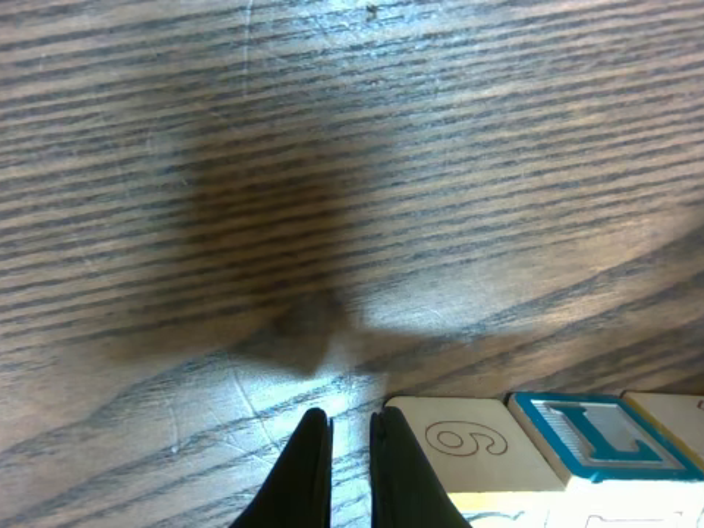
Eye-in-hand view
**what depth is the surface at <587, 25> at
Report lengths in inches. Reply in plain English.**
The camera sees the surface at <587, 25> at a depth of 3.7 inches.

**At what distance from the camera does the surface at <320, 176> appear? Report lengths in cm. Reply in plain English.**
Measured from the camera, the surface at <320, 176> is 9.6 centimetres away.

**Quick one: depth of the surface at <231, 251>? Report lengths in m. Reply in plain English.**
The camera sees the surface at <231, 251> at a depth of 0.098 metres.

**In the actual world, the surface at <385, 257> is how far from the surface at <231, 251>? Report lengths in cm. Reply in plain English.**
The distance from the surface at <385, 257> to the surface at <231, 251> is 3.2 centimetres.

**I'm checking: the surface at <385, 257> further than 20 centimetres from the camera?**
nope

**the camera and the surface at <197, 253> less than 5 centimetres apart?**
nope

